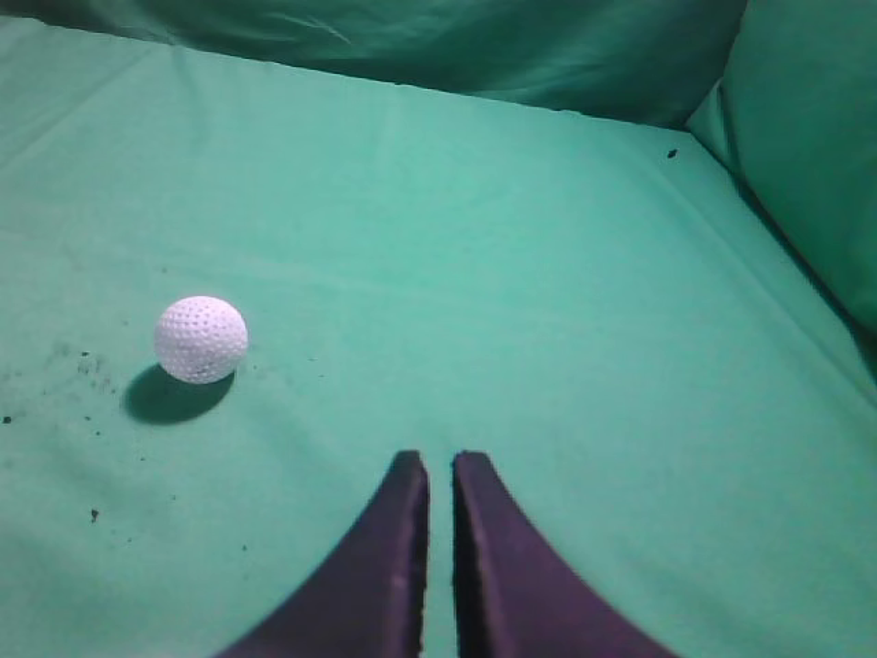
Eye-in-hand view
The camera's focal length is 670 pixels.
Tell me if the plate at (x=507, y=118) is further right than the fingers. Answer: I don't see the plate anywhere in the frame.
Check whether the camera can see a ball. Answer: Yes.
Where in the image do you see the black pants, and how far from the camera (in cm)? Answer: The camera can't see the black pants from here.
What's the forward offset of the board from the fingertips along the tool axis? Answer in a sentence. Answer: I can't see the board here.
